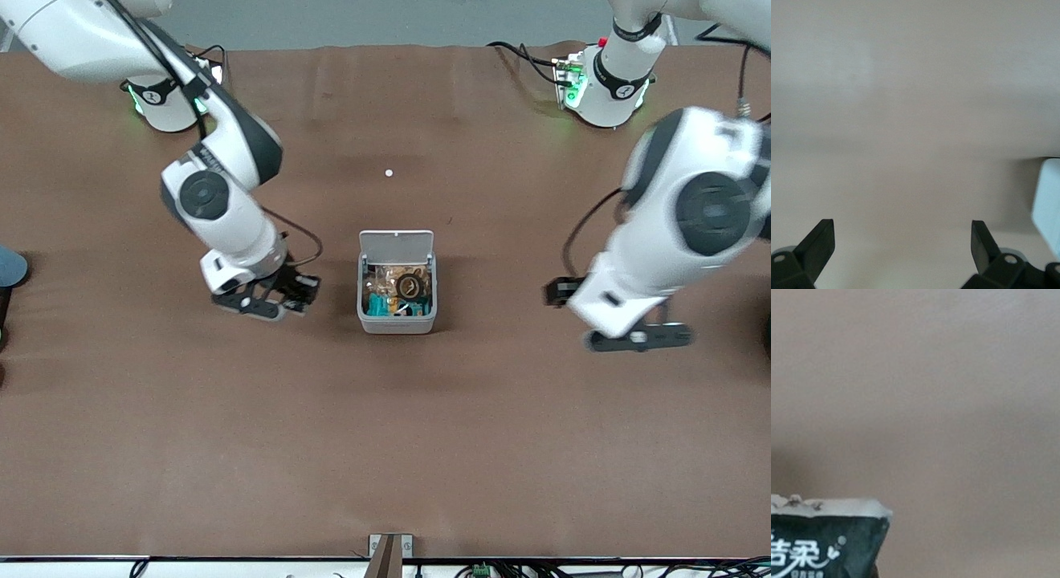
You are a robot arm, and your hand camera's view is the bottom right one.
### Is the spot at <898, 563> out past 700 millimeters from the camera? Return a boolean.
False

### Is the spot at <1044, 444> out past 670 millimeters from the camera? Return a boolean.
False

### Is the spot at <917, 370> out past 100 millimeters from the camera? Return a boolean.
True

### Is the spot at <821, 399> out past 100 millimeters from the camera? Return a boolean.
True

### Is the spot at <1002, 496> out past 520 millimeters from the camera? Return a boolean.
False

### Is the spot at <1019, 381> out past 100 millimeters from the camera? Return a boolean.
True

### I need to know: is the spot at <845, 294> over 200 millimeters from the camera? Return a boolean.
True

